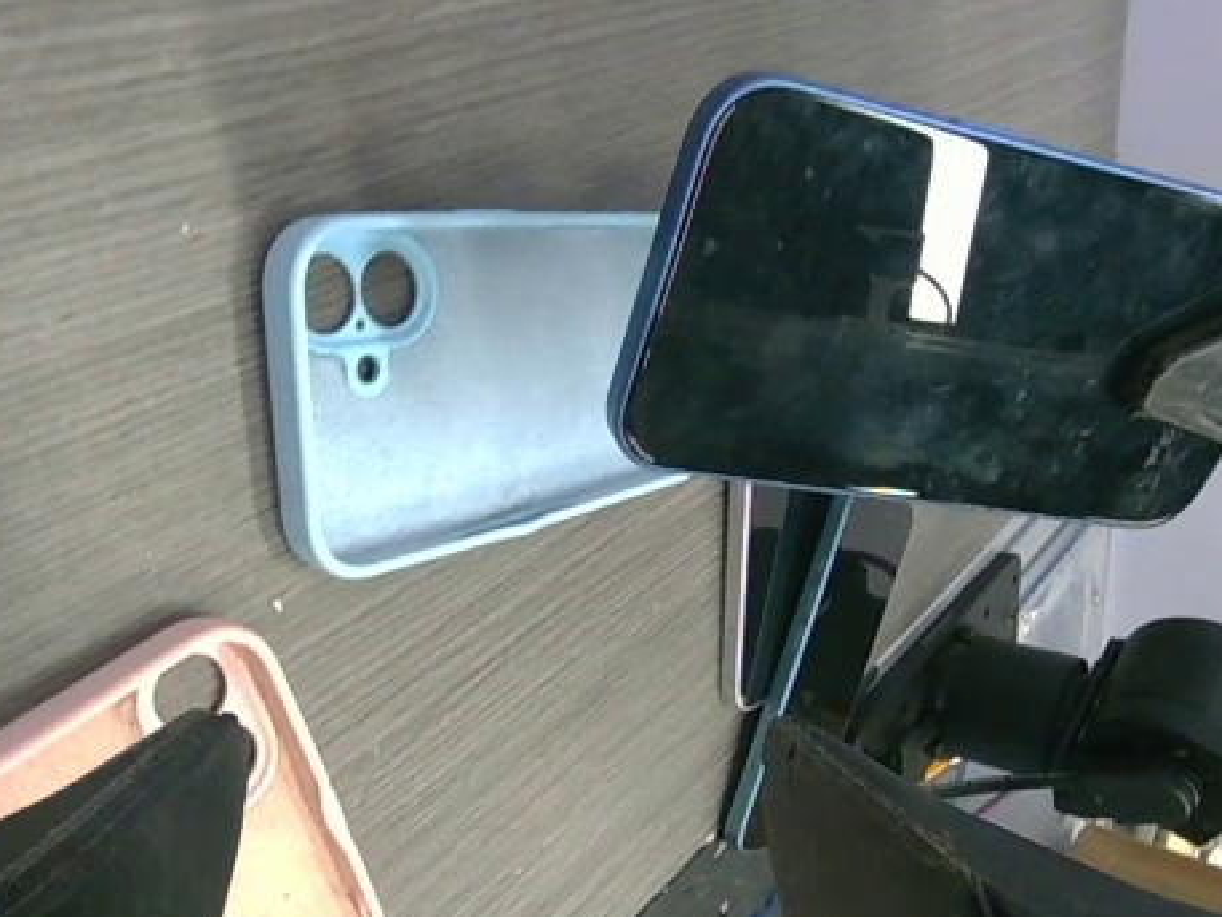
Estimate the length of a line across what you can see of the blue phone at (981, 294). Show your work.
Physical span ≈ 6.8 cm
Opposite edges: (929, 497), (1021, 143)
Span in pixels = √((1021 − 929)² + (497 − 143)²) = 366 px
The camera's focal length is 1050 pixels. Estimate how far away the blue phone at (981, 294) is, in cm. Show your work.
Depth = focal length × physical span ÷ span in pixels = 1050 × 6.8 ÷ 366 = 19.5 cm
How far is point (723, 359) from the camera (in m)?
0.190
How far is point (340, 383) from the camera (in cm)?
22.4
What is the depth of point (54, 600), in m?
0.189
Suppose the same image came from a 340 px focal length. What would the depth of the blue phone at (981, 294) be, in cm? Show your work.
Depth = focal length × physical span ÷ span in pixels = 340 × 6.8 ÷ 366 = 6.3 cm
